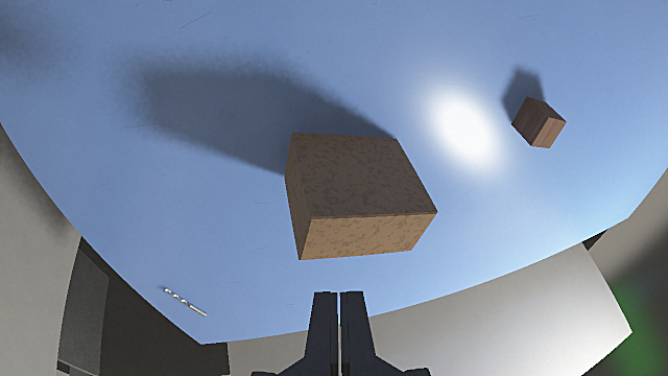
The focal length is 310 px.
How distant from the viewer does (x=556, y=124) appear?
0.581 ft

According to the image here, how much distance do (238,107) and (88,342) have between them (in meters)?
1.769

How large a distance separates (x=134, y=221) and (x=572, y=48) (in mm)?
334

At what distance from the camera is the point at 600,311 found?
1.870 ft

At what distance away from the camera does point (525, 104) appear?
18.8 centimetres

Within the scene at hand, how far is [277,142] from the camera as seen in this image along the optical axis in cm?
17.2

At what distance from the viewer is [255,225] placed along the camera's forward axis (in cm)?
22.0

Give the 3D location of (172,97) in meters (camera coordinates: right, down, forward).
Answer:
(-0.079, -0.044, 0.136)

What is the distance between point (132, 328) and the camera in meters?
2.103

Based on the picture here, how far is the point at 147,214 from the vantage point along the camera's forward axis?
18.8 cm

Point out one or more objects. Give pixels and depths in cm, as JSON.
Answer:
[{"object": "box", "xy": [354, 196], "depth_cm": 14.4}, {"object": "block", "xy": [538, 123], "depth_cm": 17.9}]

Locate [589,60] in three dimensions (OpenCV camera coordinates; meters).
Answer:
(0.197, -0.098, 0.170)

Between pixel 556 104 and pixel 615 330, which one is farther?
pixel 615 330

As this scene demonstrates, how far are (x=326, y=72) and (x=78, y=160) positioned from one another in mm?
153

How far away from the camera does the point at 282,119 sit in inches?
6.39

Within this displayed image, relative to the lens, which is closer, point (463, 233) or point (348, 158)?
point (348, 158)

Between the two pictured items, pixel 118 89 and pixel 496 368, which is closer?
pixel 118 89

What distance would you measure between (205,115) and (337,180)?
7.6 cm
